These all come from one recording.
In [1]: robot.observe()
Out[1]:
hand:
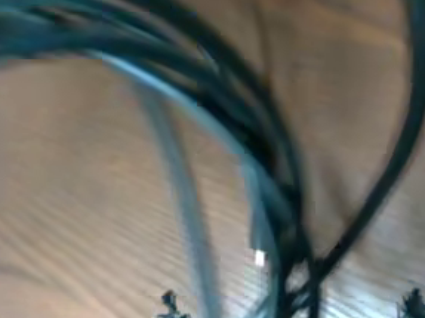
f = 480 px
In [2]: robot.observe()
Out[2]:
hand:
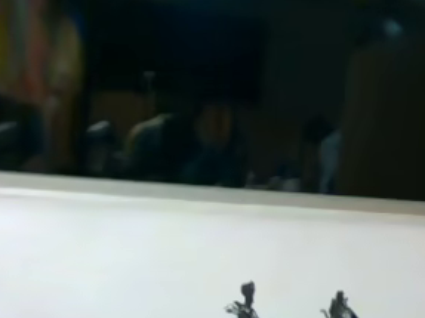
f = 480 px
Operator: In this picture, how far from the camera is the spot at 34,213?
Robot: 0.669 metres
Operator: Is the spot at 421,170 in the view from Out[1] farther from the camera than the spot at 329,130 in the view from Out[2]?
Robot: nope
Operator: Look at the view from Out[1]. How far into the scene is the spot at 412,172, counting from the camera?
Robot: 0.190 metres
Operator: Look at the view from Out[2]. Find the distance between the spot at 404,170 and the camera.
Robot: 0.785 metres
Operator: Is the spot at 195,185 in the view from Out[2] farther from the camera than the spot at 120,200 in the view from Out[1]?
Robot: yep
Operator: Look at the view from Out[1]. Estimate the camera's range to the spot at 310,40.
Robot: 0.226 metres
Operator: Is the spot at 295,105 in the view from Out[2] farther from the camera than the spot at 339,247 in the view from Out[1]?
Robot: yep
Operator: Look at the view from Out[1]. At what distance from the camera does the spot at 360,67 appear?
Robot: 0.210 metres
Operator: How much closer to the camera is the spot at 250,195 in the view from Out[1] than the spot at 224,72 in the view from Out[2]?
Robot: 0.522 metres
